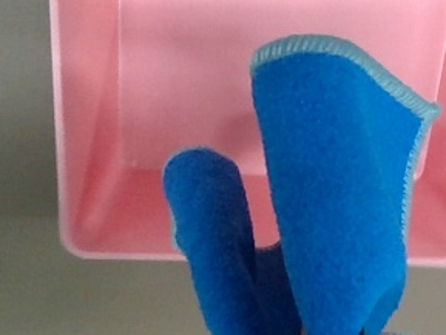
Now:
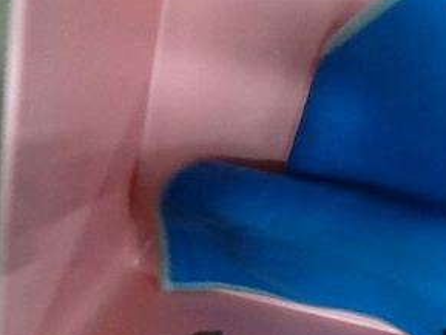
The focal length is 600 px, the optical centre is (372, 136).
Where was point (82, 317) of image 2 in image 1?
[103, 192]
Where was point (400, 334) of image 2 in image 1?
hidden
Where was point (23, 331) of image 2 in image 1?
[74, 190]
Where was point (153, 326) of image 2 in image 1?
[154, 195]
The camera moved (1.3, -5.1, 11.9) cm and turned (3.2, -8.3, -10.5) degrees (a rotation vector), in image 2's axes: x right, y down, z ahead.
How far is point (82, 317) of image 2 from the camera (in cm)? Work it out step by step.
In image 1: (103, 192)
Lens distortion: small
Without the rotation = (103, 192) rotated by (-3.2, 8.3, 10.5) degrees = (192, 182)
Shift in y = 182 − 317 = -135 px
Pixels from centre = 182 − 136 = 46 px
Depth = (focal length × move down − pixels from centre × move ahead) / shift = (600 × (-5.1) − 46 × 11.9) / (-135) = (-3060 − 547.4) / (-135) = -3607.4 / (-135) = 26.7 cm
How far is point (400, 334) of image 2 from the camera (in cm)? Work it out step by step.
In image 1: hidden, so can't triangulate
Depth by eye ≈ 32.0 cm
